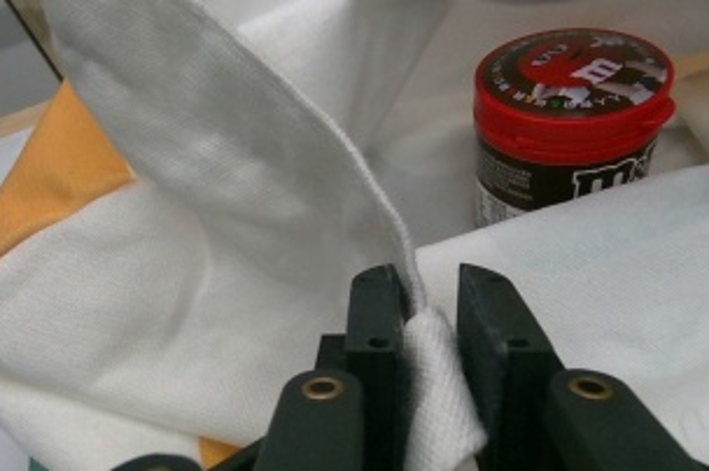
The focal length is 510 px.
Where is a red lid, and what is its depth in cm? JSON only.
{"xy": [572, 99], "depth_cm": 15.6}
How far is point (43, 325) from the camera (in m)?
0.13
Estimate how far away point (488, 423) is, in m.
0.08
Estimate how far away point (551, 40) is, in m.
0.18
